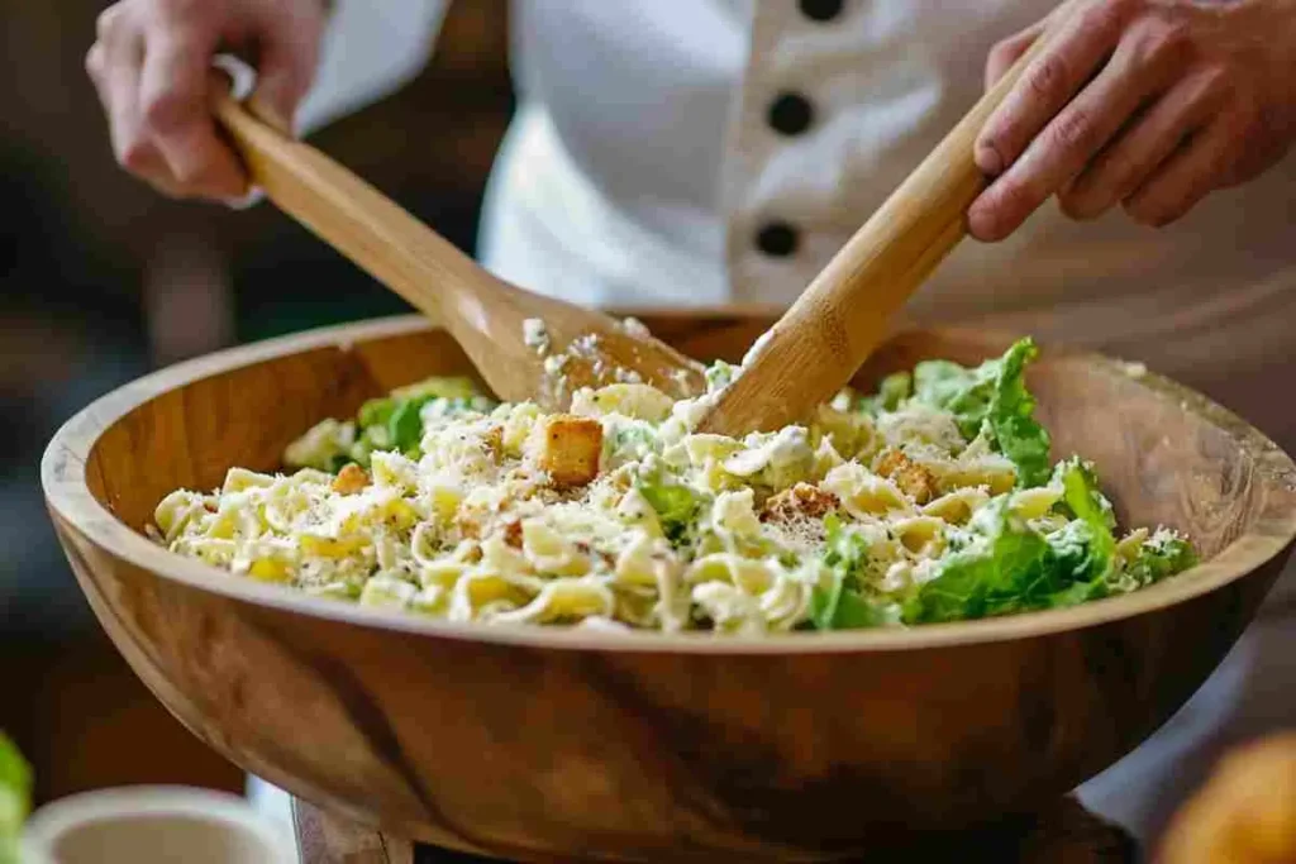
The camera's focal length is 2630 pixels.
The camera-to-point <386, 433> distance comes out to 99.5 centimeters.
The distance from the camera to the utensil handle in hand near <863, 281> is 94.6 centimeters.
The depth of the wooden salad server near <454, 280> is 99.2 centimeters.
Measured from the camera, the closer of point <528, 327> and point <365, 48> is point <528, 327>.
